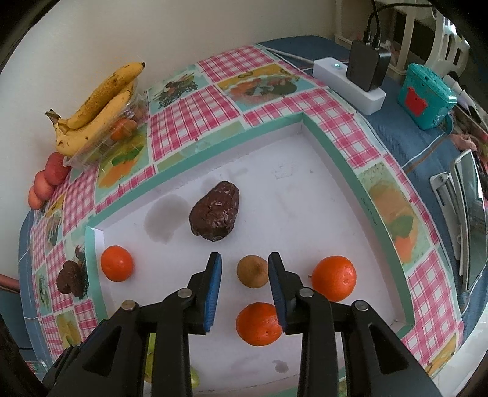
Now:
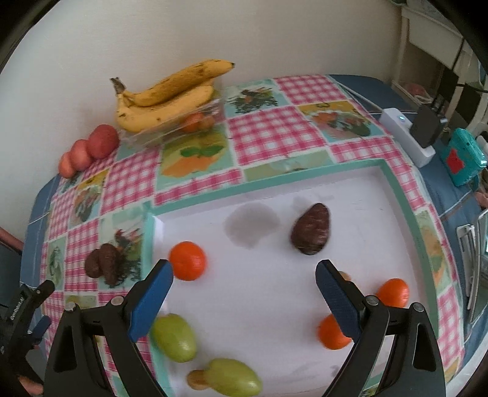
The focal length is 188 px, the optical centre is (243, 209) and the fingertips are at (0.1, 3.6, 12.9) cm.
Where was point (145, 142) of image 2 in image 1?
[82, 161]
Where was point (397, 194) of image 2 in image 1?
[329, 151]
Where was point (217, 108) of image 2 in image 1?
[132, 111]
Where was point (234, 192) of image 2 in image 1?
[145, 190]
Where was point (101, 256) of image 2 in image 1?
[64, 273]
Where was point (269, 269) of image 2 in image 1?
[184, 261]
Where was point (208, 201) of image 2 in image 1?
[127, 203]
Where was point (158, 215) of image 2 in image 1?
[95, 226]
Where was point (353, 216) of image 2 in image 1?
[273, 186]
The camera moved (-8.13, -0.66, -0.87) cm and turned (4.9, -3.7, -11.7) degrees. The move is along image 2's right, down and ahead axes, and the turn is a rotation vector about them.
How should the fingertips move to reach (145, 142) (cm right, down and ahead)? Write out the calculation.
Same point in image 1: (82, 161)
Lens distortion: too large to triangulate
Depth by eye ≈ 25.9 cm
Right of the camera ≈ -15.7 cm
Down from the camera ≈ -10.8 cm
From the fingertips = (right, down, depth) - fingertips = (-15.7, -10.8, 25.9) - (0.1, 3.6, 12.9) = (-15.8, -14.4, 13.0) cm
If I closed now, would that point be between the fingertips? no
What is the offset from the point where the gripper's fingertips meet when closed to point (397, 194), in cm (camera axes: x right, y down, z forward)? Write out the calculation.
Same point in image 1: (329, 151)
Lens distortion: too large to triangulate
Depth by eye ≈ 16.4 cm
Right of the camera ≈ 18.1 cm
Down from the camera ≈ -1.8 cm
From the fingertips = (right, down, depth) - fingertips = (18.1, -1.8, 16.4) - (0.1, 3.6, 12.9) = (18.0, -5.4, 3.5) cm
If I closed now, would that point be between the fingertips? no
